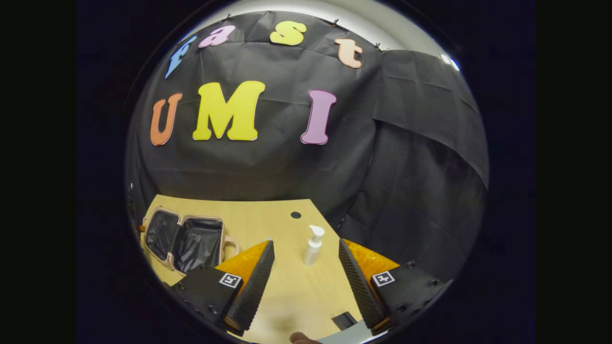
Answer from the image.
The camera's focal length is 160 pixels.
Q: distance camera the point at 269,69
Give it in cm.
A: Its depth is about 52.6 centimetres.
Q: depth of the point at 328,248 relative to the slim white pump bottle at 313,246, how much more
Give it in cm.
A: The gap is 12.7 centimetres.
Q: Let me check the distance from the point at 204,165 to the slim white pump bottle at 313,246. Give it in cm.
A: About 61.6 centimetres apart.
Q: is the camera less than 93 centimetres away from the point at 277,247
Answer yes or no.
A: yes
